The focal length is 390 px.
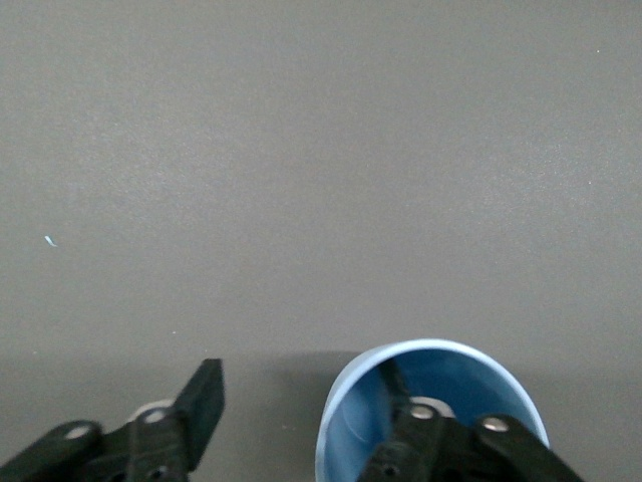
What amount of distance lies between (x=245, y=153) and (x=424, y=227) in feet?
0.396

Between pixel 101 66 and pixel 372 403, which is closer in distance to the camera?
pixel 372 403

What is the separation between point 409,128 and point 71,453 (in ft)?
0.749

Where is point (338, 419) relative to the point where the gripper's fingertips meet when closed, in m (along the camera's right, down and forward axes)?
(0.018, 0.026, 0.032)

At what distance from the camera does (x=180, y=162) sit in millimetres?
238

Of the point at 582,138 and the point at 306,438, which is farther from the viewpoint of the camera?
the point at 582,138

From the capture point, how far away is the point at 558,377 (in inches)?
9.44

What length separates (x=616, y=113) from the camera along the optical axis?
25.3cm

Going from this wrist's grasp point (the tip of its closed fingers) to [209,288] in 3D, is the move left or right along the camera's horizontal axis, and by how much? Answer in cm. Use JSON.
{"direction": "left", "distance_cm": 5.9}

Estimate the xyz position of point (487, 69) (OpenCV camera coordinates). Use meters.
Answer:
(0.106, -0.114, 0.251)

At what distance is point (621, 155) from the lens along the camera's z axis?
25.2 cm

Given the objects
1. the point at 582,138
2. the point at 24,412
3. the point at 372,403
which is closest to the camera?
the point at 372,403

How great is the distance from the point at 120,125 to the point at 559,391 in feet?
1.041

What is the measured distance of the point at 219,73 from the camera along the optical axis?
243 mm

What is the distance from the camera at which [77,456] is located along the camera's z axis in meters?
0.099

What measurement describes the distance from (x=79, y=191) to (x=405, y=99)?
0.688 feet

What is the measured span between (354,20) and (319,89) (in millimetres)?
52

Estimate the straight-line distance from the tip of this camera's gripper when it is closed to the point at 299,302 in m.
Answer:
0.077

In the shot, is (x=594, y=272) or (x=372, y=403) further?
(x=594, y=272)

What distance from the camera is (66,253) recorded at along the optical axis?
0.231 meters

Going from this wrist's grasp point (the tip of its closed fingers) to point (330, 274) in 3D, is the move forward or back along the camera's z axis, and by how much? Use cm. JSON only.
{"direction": "forward", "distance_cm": 7.4}

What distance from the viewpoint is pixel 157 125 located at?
0.239 metres

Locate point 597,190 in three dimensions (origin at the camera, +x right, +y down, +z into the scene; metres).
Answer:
(0.177, -0.036, 0.249)

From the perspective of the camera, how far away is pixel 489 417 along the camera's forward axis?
0.110m

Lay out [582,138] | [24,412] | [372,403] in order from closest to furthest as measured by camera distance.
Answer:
[372,403] < [24,412] < [582,138]

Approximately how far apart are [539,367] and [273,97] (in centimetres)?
23.6

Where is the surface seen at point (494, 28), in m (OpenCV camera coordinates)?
(0.112, -0.143, 0.254)
